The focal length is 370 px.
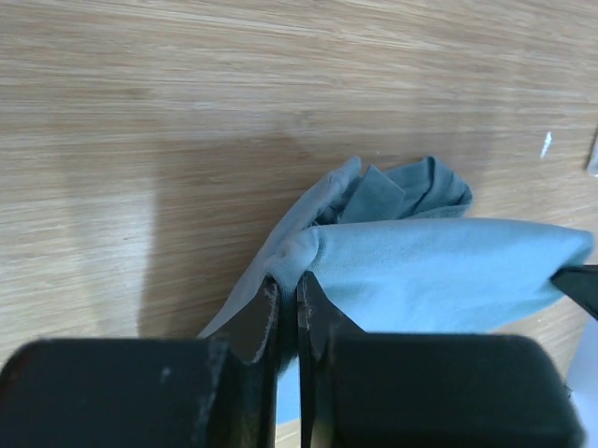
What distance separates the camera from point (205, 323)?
0.867 ft

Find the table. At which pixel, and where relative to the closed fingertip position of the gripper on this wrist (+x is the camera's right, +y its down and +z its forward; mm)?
(187, 234), offset (-69, -13, 85)

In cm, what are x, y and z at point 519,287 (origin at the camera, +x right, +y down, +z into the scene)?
(14.5, 4.0, 24.0)

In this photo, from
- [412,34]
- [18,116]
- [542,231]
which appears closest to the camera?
[18,116]

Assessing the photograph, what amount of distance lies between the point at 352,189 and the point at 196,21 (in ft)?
0.464

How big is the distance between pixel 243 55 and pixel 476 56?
207 mm

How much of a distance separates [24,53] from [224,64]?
0.095 metres

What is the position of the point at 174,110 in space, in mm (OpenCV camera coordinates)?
(-71, -65, 206)

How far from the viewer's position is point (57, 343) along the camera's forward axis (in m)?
0.033

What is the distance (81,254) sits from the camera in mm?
208

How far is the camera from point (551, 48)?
0.350 meters

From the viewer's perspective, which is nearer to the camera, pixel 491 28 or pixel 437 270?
pixel 437 270

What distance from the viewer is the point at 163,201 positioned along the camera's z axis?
0.220 metres

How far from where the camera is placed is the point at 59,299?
0.210 m

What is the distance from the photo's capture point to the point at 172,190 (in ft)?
0.724

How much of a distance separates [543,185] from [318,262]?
1.284ft

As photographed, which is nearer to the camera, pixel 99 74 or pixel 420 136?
pixel 99 74

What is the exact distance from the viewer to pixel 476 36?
0.980ft
